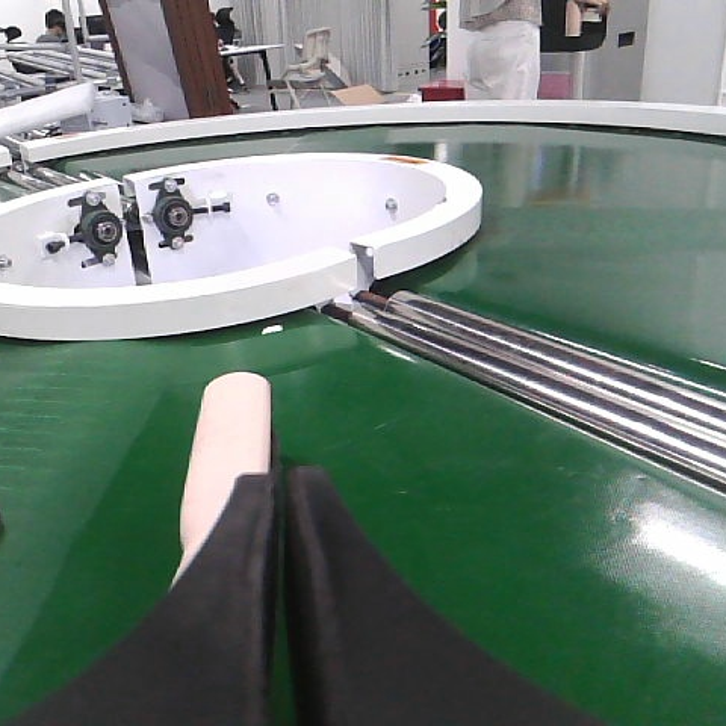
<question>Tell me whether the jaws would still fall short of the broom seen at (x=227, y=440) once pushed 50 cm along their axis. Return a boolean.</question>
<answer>False</answer>
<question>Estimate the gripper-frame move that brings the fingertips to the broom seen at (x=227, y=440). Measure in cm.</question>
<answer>2.2 cm to the left, 10.5 cm down, 21.9 cm forward.</answer>
